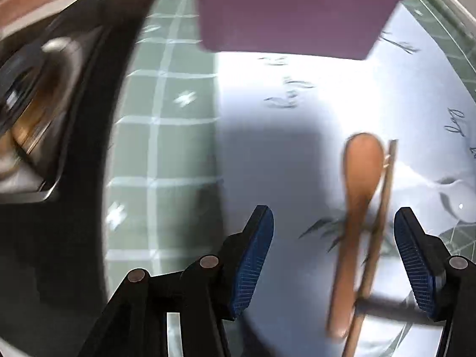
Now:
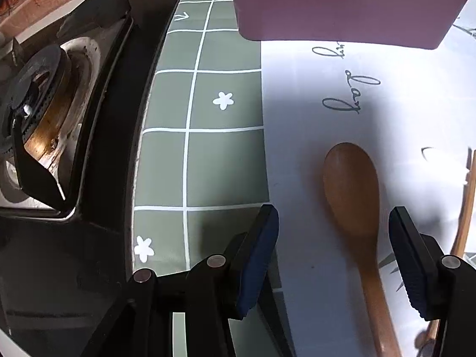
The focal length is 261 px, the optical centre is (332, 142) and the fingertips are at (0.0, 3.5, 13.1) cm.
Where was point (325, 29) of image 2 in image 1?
[272, 43]
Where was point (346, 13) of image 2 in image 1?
[288, 30]
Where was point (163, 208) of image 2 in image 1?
[130, 185]
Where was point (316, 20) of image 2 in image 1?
[264, 35]
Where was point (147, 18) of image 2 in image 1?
[119, 27]
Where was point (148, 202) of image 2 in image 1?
[119, 179]
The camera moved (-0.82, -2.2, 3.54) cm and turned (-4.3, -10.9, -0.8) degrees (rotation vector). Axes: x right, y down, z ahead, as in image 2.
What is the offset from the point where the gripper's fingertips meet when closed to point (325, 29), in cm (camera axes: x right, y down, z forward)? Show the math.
Same point in image 1: (272, 43)
Lens distortion: small
Without the rotation = (272, 43) rotated by (4.3, 10.9, 0.8) degrees = (323, 22)
Disparity in y = 22 - 29 = -7 px, too small to triangulate
Depth by eye ~ 18.8 cm
Right of the camera ~ -0.6 cm
Down from the camera ~ -8.8 cm
Offset = (right, down, depth) - fingertips = (-0.6, -8.8, 18.8) - (0.0, 3.5, 13.1) = (-0.6, -12.3, 5.7) cm
Between the fingers? no
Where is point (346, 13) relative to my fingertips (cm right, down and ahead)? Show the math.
Same point in image 1: (288, 30)
Lens distortion: too large to triangulate
Depth by eye ~ 17.5 cm
Right of the camera ~ 1.0 cm
Down from the camera ~ -9.5 cm
Offset = (right, down, depth) - fingertips = (1.0, -9.5, 17.5) - (0.0, 3.5, 13.1) = (1.0, -13.0, 4.4) cm
Between the fingers? no
